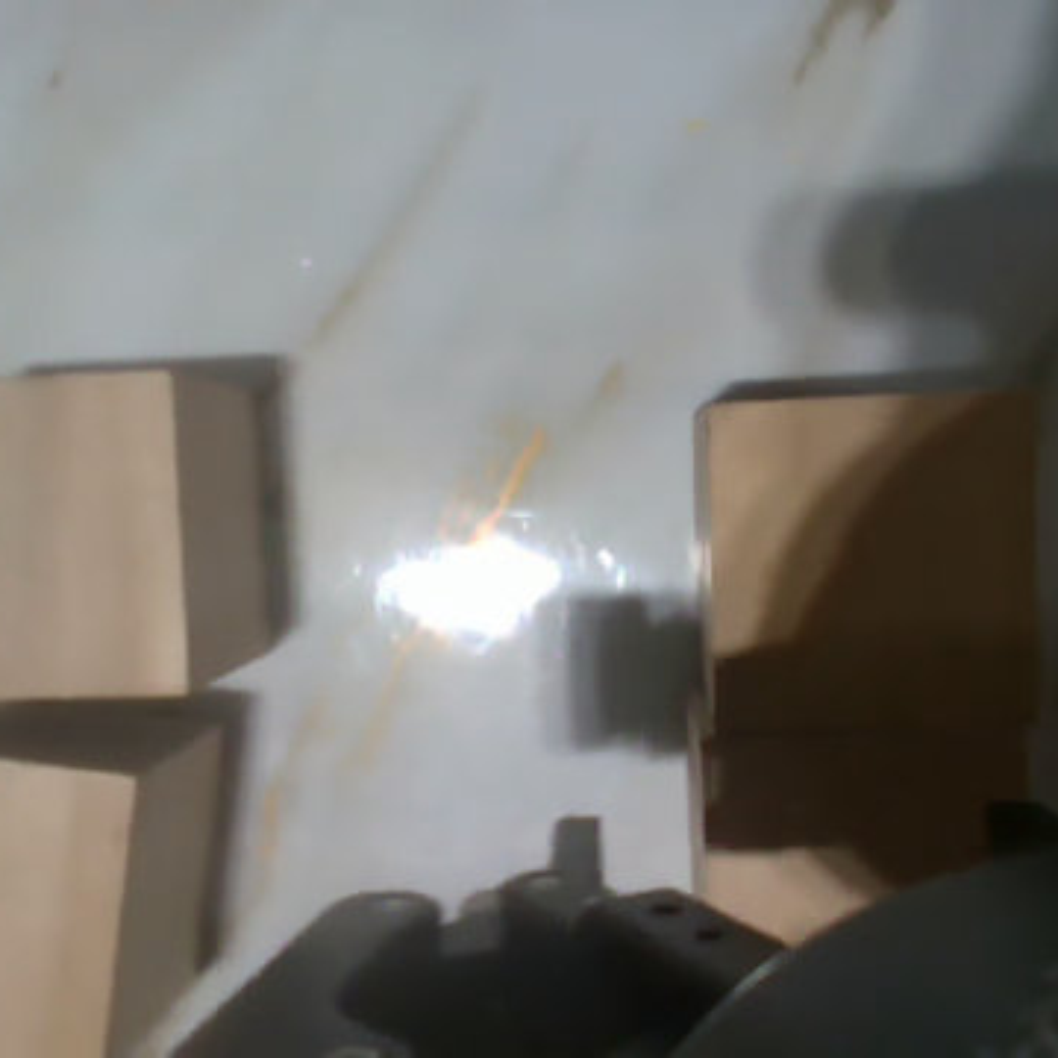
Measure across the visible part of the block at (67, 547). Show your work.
True size ≈ 6.0 cm
Edges: (58, 374), (75, 697)
Size in pixels = sqrt((75 - 58)^2 + (697 - 374)^2) = 323 px
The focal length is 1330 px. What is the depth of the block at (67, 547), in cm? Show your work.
Depth = focal length * true size / size in pixels = 1330 * 6.0 / 323 = 24.7 cm
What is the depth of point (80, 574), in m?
0.25
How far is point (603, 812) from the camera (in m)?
0.30
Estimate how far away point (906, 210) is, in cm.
29.1
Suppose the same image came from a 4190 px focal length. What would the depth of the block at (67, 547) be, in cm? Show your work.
Depth = focal length * true size / size in pixels = 4190 * 6.0 / 323 = 77.8 cm
